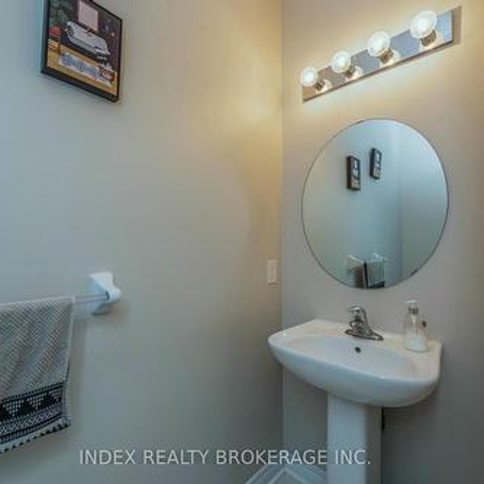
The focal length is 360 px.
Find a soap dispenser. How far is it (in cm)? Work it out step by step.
Pixel: (415, 329)
Edges: (410, 302), (418, 351)
Apparent size = sqrt((418 - 410)^2 + (351 - 302)^2) = 50 px
Actual size ≈ 15.8 cm
Depth = focal length * actual size / apparent size = 360 * 15.8 / 50 = 113.8 cm
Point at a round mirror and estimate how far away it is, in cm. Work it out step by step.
Pixel: (376, 205)
Edges: (358, 287), (391, 121)
Apparent size = sqrt((391 - 358)^2 + (287 - 121)^2) = 169 px
Actual size ≈ 61.9 cm
Depth = focal length * actual size / apparent size = 360 * 61.9 / 169 = 131.9 cm
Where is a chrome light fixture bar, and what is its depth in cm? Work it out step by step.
Pixel: (383, 52)
Edges: (303, 89), (460, 16)
Apparent size = sqrt((460 - 303)^2 + (89 - 16)^2) = 173 px
Actual size ≈ 58.9 cm
Depth = focal length * actual size / apparent size = 360 * 58.9 / 173 = 122.6 cm
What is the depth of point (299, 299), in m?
1.516
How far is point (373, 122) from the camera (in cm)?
130.8
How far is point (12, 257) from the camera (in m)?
0.873
